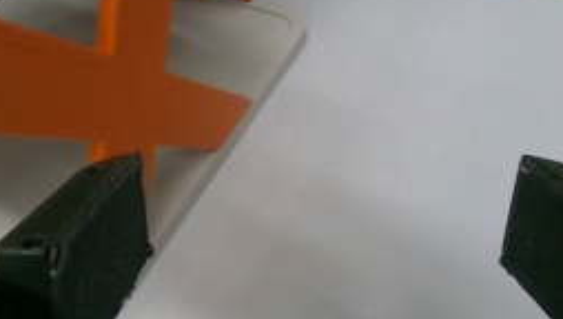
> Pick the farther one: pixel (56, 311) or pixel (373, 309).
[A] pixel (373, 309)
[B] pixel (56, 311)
A
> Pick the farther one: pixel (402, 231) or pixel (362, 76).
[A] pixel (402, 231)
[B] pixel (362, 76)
B
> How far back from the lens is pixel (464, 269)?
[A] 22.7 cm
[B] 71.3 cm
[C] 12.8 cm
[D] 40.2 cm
A
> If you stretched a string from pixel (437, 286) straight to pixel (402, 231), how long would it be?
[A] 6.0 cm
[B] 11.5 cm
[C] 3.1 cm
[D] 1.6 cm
C
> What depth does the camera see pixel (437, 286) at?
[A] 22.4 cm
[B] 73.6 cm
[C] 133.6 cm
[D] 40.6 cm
A
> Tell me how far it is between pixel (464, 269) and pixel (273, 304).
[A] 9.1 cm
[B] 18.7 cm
A
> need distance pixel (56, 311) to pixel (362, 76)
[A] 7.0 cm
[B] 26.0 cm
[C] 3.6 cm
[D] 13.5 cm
B
